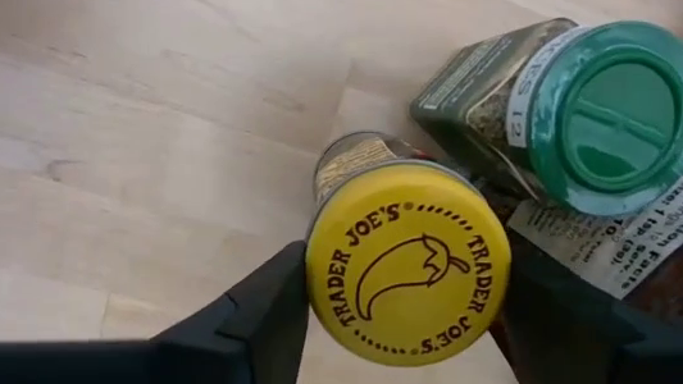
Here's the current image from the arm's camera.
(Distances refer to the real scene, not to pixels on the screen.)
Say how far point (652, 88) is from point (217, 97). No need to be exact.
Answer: 159 millimetres.
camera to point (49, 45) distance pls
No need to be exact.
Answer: 177 millimetres.
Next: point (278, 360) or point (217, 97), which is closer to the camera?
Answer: Point (278, 360).
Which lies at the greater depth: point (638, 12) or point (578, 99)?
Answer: Point (638, 12).
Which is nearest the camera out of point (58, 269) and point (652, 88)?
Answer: Point (652, 88).
